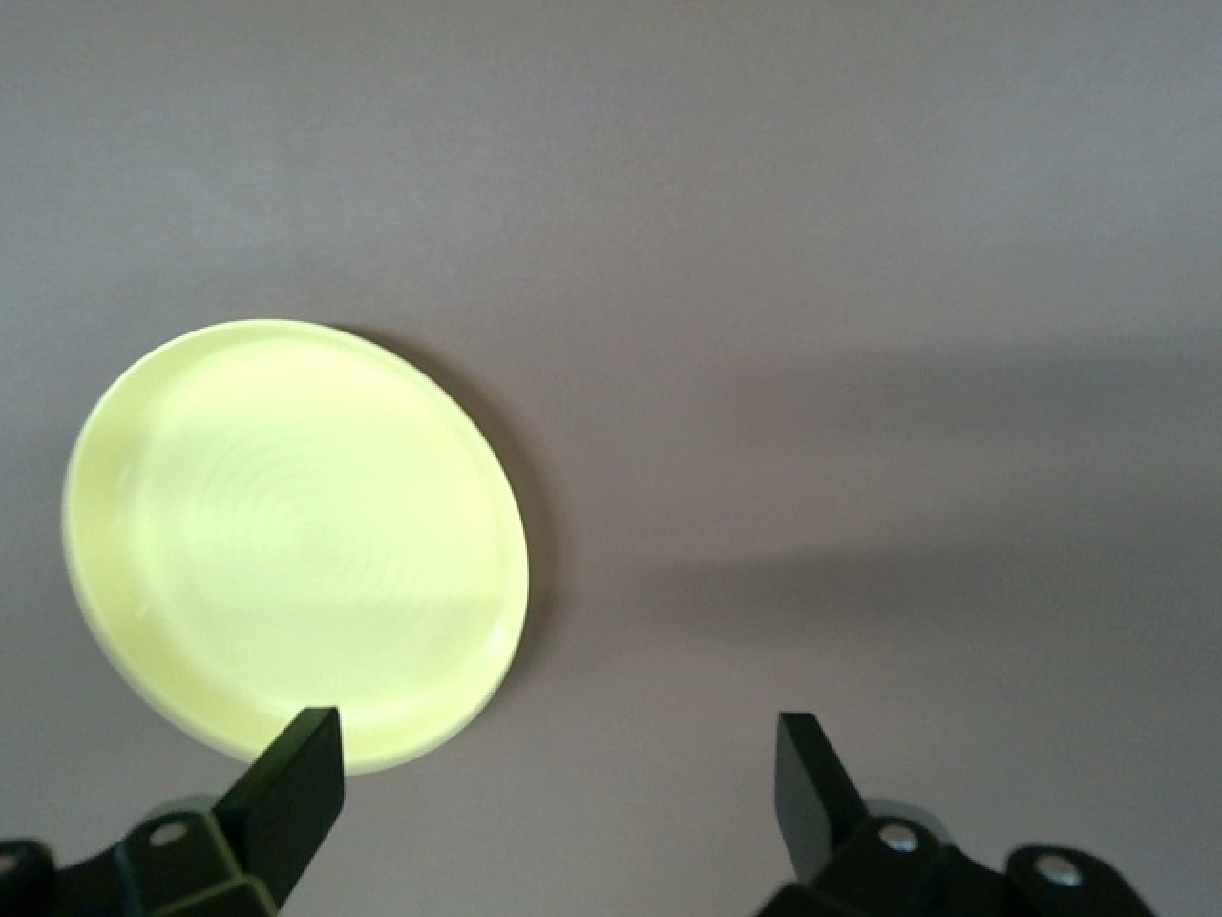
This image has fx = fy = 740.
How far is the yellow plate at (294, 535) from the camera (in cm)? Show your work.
Actual size: about 18.6 cm
Opposite edges: (64, 513), (526, 572)
Size in the image = sqrt((526 - 64)^2 + (572 - 513)^2) = 466 px
Distance from the camera = focal length * actual size / size in the image = 740 * 18.6 / 466 = 29.5 cm
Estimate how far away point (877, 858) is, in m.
0.10
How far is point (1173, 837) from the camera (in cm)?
30.5
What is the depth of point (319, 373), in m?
0.28
